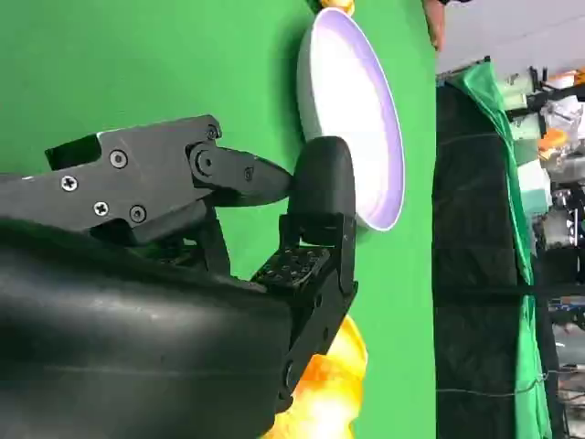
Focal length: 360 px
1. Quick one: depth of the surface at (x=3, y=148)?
12.2 cm.
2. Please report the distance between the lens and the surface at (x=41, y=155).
13.1 cm.
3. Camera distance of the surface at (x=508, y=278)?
97.7 cm.
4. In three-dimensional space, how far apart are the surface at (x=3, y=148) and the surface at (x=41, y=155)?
1.1 cm.
